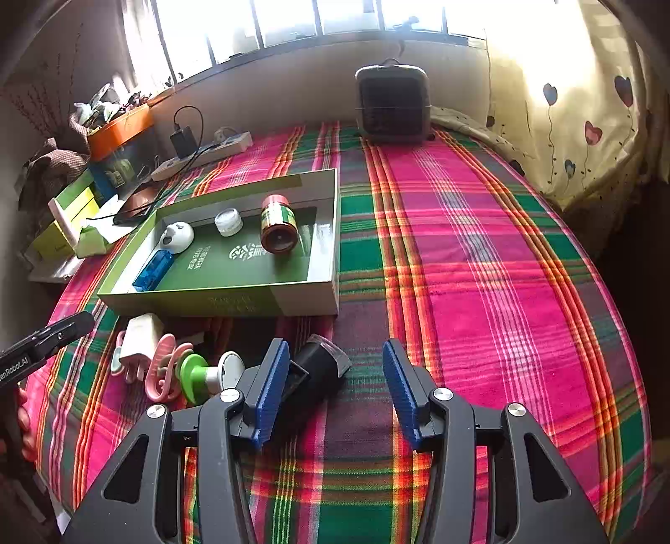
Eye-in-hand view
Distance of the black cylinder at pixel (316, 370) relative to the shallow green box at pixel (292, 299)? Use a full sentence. The 3D distance between the shallow green box at pixel (292, 299) and the black cylinder at pixel (316, 370) comes to 50 mm.
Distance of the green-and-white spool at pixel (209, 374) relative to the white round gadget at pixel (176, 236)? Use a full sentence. The 3D distance between the white round gadget at pixel (176, 236) and the green-and-white spool at pixel (209, 374) comes to 186 mm.
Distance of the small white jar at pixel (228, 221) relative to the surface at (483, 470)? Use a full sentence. The 3D distance between the surface at (483, 470) and the small white jar at pixel (228, 221) comes to 288 mm.
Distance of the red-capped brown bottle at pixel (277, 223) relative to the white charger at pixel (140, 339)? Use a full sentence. The 3D distance between the white charger at pixel (140, 339) and the red-capped brown bottle at pixel (277, 223) comes to 140 mm.
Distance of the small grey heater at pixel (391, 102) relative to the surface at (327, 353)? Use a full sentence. The 3D distance between the surface at (327, 353) and the small grey heater at pixel (391, 102) comes to 366 mm.
